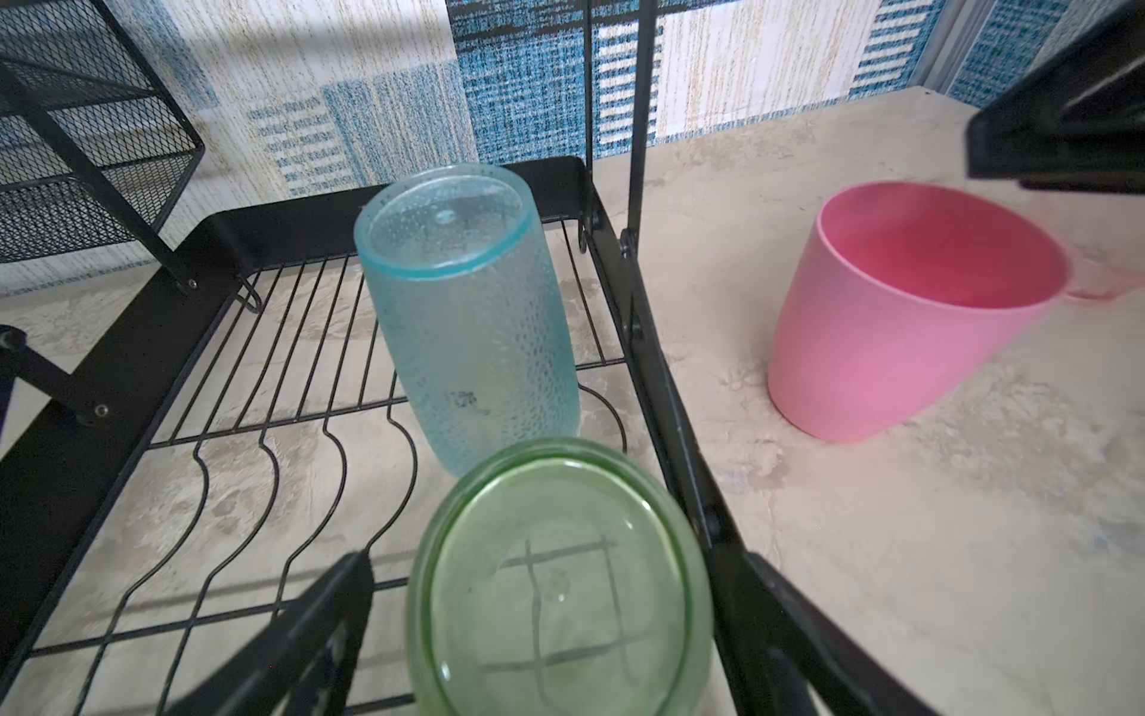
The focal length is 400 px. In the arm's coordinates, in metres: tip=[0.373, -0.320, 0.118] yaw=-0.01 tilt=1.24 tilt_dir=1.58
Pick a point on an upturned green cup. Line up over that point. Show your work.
Upturned green cup: pixel (559, 625)
Spot straight below the gripper: (546, 577)
Error right in the image: about 0.004 m
Error up in the image: about -0.011 m
Image right, in the arm's axes = (cos(yaw), sin(yaw)) = (cos(-0.01), sin(-0.01)) = (1.000, -0.010)
Image up, in the arm's axes = (-sin(yaw), cos(yaw)) = (0.010, 1.000)
Move = error right * image right + error up * image up = 0.004 * (1.000, -0.010) + (-0.011) * (0.010, 1.000) = (0.004, -0.011) m
Goal = tip + move = (0.373, -0.320) + (0.004, -0.011) = (0.377, -0.331) m
Distance to move = sqrt(0.004^2 + (-0.011)^2) = 0.012 m
Lined up to begin with (within 0.02 m)? 0.012 < 0.02, so yes
